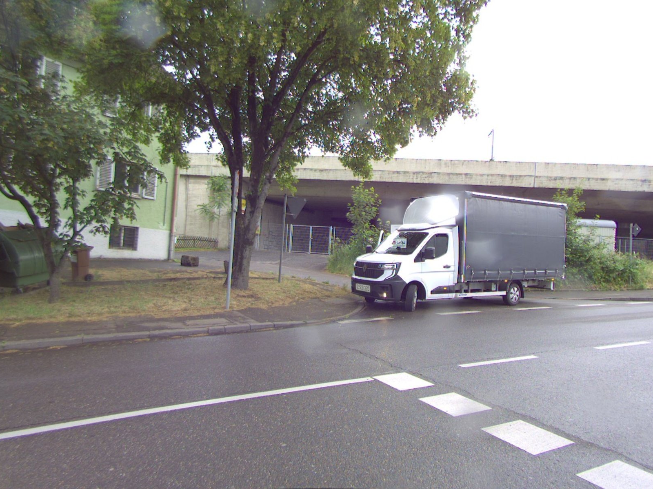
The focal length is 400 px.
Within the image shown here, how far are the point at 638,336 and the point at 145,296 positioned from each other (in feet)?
34.0

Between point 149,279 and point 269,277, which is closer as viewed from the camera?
point 149,279

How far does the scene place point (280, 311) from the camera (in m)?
9.20

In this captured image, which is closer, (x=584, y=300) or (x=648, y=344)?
(x=648, y=344)

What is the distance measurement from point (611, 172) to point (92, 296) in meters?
32.2

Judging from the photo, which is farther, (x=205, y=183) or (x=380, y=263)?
(x=205, y=183)

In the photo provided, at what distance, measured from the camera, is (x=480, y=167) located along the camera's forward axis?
29.3 meters

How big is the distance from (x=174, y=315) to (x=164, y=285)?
109 inches

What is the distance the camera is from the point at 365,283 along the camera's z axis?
10700 millimetres

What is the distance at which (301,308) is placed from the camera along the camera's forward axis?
9779mm

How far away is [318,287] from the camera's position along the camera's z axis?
12658 mm

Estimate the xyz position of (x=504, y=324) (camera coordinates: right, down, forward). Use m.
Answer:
(3.76, 1.62, 8.54)

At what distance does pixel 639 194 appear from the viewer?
30.1 metres

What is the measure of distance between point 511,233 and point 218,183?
2415cm

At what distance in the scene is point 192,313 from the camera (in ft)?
27.8

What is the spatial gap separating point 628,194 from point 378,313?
30.3 metres

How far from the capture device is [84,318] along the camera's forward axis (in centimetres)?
758

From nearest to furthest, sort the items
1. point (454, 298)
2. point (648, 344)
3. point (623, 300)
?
1. point (648, 344)
2. point (454, 298)
3. point (623, 300)

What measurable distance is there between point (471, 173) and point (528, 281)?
16752mm

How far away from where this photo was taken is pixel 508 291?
1276cm

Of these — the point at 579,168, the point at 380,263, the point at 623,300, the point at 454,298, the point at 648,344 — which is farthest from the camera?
the point at 579,168

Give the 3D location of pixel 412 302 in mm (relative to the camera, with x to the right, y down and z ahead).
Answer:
(2335, 1506, 10948)

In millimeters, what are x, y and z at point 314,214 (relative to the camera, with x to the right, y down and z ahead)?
(-1376, -3229, 45116)
